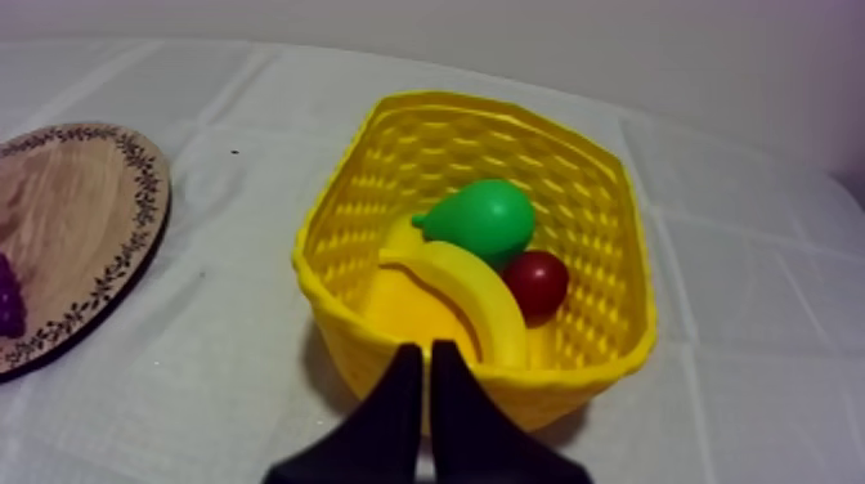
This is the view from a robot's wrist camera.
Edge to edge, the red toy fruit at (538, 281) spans 0.039 meters.
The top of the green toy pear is 0.057 meters above the work surface.
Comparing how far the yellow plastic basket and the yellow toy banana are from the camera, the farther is the yellow plastic basket.
